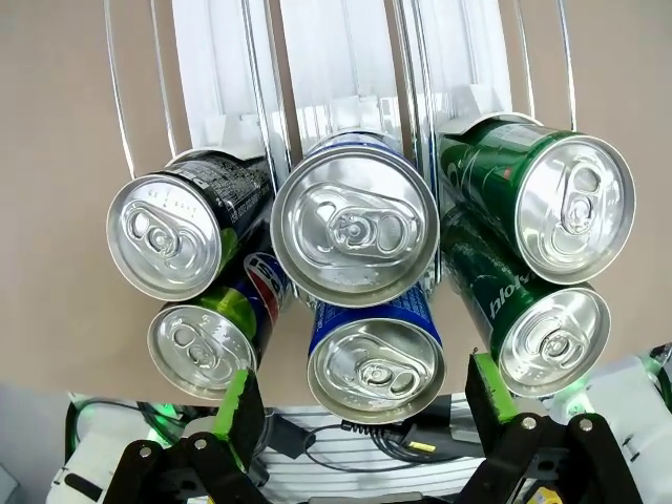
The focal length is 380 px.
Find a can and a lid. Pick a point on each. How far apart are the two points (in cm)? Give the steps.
Can: at (376, 366), depth: about 13.1 cm
Lid: at (164, 242), depth: about 13.5 cm
Gap in the image plane: about 9.1 cm
Depth gap = 13.5 - 13.1 = 0.4 cm
Straight-line distance = sqrt(gap in the image plane^2 + depth gap^2) = sqrt(9.1^2 + 0.4^2) = 9.1 cm
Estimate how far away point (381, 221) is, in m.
0.112
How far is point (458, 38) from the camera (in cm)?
20.2
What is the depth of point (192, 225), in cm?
13.2
